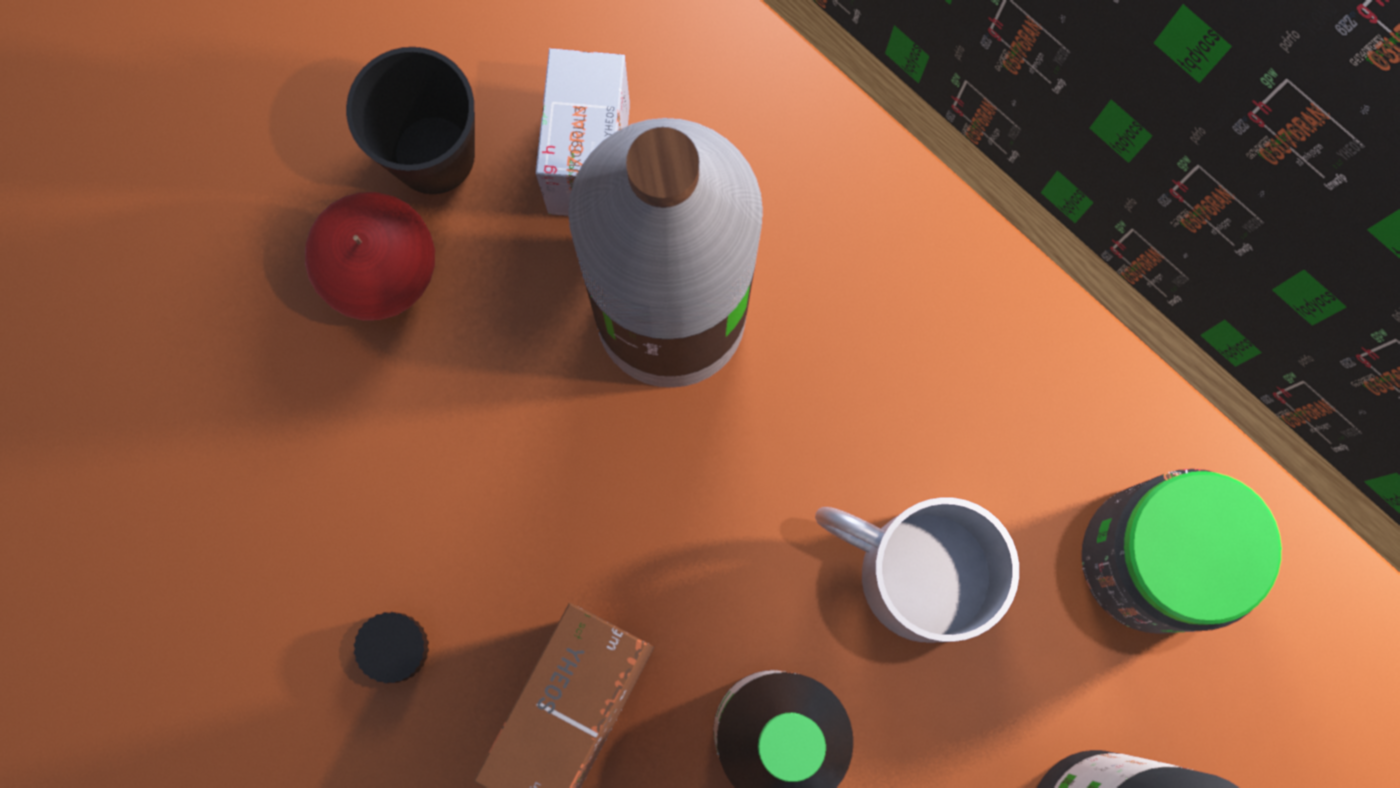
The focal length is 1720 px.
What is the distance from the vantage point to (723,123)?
1025 millimetres

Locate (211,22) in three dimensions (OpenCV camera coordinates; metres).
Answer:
(-0.294, -0.224, 1.033)

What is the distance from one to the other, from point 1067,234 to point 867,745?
1092 mm

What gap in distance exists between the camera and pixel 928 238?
1015 millimetres

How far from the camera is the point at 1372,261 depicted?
1.464 metres

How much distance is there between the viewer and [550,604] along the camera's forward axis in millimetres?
981

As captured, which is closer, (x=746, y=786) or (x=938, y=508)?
(x=746, y=786)

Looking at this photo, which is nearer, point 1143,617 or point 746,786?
point 746,786

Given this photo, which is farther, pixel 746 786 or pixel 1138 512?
pixel 1138 512

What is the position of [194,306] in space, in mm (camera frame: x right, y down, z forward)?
(-296, -51, 1006)

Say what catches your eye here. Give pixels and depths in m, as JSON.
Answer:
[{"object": "jar", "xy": [1182, 552], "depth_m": 0.885}, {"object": "cup", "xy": [415, 118], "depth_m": 1.016}]

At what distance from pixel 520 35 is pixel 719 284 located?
33.3 centimetres

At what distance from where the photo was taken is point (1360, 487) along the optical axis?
1.892 meters

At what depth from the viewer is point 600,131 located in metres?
0.934

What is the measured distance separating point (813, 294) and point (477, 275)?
0.650ft

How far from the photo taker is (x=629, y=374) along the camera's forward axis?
0.999 metres

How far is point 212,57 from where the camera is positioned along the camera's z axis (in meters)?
1.029

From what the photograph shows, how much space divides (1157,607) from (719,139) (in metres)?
0.340
